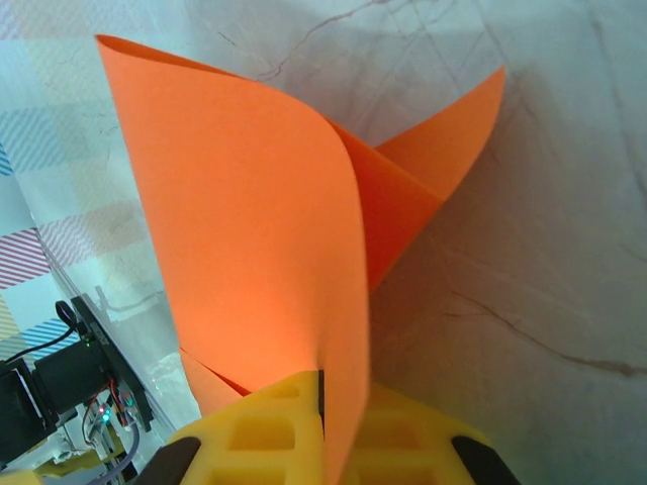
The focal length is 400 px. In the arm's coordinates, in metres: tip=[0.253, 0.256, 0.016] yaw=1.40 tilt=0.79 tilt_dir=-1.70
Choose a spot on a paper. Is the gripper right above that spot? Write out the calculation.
Paper: pixel (253, 222)
Spot straight below the gripper: (350, 373)
Error right in the image ≈ -0.021 m
Error up in the image ≈ 0.038 m
Image right, in the arm's axes = (cos(yaw), sin(yaw)) = (cos(1.40), sin(1.40)) = (0.170, 0.985)
Image up, in the arm's axes = (-sin(yaw), cos(yaw)) = (-0.985, 0.170)
Move = error right * image right + error up * image up = -0.021 * (0.170, 0.985) + 0.038 * (-0.985, 0.170) = (-0.041, -0.014) m
Target = tip + move = (0.253, 0.256) + (-0.041, -0.014) = (0.212, 0.242) m
Length of the move = sqrt((-0.041)^2 + (-0.014)^2) = 0.043 m
Lined up (within 0.02 m)? 0.043 >= 0.02, so no
